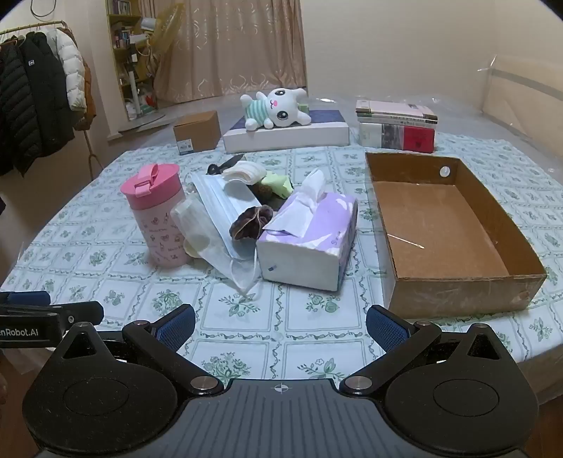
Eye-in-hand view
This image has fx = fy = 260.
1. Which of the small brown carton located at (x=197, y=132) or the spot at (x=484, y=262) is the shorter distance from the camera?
the spot at (x=484, y=262)
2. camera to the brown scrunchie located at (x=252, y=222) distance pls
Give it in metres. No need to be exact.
approx. 0.32 metres
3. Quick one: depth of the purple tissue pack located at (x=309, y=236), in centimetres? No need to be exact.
approx. 29 centimetres
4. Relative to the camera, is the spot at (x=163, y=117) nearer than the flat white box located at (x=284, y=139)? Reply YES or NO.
NO
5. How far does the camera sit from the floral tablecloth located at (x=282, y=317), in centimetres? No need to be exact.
approx. 29 centimetres
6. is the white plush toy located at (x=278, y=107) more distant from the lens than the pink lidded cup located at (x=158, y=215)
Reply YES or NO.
YES
